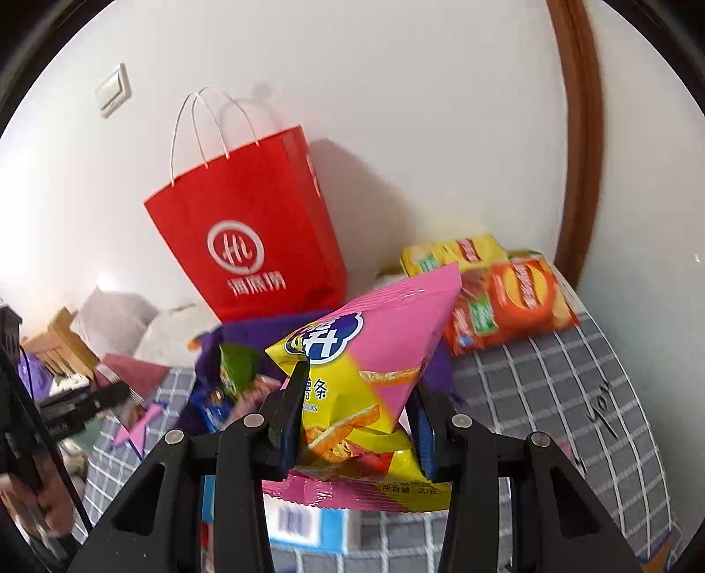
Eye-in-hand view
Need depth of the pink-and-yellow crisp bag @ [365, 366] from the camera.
85 mm
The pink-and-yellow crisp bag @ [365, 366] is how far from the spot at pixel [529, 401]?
265 mm
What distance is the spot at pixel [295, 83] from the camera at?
285 mm
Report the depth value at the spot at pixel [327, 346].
94 mm
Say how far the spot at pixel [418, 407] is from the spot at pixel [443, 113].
404 mm
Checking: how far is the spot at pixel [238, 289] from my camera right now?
380 mm
